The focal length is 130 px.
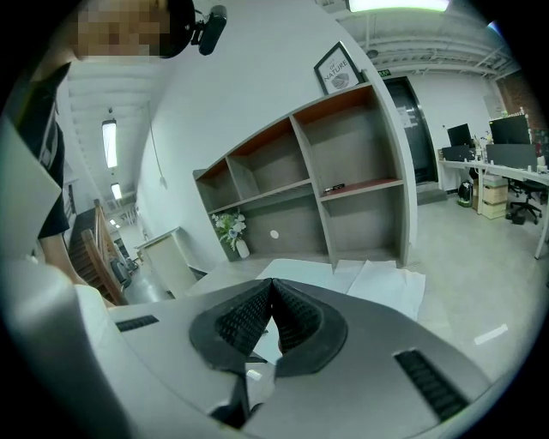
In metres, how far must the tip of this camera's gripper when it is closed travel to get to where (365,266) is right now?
0.443

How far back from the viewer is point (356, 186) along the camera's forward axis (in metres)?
0.365

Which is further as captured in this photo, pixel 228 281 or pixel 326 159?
pixel 228 281

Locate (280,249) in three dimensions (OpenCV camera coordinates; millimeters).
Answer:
(30, 184, 710)

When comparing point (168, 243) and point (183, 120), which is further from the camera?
point (168, 243)

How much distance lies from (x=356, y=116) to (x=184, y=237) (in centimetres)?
187.5

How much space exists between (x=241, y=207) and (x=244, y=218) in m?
0.075

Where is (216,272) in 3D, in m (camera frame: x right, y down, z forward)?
(-0.349, 0.337, 0.705)

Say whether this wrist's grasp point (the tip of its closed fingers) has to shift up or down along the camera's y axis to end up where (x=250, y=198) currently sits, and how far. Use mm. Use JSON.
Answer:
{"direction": "up", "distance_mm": 125}

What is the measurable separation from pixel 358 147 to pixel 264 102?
1.418ft

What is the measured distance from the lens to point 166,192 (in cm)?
126.5

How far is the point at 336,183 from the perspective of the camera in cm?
45.6

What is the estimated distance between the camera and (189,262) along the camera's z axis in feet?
5.564

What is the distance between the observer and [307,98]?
0.381 meters

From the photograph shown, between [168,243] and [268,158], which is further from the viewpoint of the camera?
[168,243]

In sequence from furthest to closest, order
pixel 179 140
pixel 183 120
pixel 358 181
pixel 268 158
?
pixel 179 140 → pixel 183 120 → pixel 268 158 → pixel 358 181

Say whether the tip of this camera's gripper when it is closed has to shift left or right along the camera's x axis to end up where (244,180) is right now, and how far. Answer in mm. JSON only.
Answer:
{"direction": "left", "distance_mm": 132}

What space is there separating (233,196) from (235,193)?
0.028 meters

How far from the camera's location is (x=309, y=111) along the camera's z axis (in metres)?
0.331

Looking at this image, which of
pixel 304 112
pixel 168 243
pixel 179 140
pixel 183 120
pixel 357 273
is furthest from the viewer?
pixel 168 243

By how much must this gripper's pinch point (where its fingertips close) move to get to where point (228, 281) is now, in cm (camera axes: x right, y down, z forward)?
(-22.3, 27.3, 47.9)

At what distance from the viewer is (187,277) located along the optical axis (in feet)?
3.624

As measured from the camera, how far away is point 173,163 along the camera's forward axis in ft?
3.252

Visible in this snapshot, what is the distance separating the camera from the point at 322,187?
17.93 inches

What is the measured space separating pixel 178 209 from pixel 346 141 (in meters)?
1.552

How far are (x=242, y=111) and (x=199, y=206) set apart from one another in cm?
77.6

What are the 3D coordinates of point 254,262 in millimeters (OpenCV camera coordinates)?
(-114, 261, 696)
